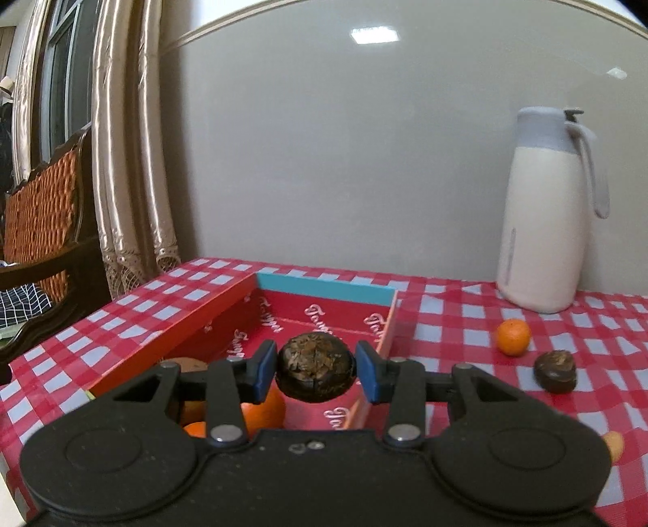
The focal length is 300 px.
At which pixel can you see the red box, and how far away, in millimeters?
(324, 312), 331 millimeters

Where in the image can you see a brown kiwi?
(186,365)

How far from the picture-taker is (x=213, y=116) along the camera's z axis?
1.825 feet

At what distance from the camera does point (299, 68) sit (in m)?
0.458

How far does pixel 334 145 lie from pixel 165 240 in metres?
0.426

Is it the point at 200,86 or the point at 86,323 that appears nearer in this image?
the point at 86,323

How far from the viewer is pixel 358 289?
308mm

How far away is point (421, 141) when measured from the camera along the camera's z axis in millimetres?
433

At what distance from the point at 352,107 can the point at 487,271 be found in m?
0.362

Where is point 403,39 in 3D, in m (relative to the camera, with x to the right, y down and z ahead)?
(0.144, -0.393, 0.374)

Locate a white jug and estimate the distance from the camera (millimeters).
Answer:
(547,227), 283 millimeters

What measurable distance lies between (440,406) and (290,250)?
440 millimetres

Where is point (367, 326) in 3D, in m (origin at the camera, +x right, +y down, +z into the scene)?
(0.053, 0.053, 0.316)

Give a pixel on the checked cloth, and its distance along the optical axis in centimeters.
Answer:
[446,324], 32.3 centimeters

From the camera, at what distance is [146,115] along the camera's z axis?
520 millimetres

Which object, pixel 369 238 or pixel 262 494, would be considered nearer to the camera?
pixel 262 494

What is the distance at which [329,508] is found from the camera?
0.038 meters

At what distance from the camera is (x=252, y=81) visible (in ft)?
1.633

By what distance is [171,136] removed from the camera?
0.614m

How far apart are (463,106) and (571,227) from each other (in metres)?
0.252

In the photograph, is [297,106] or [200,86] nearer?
[297,106]
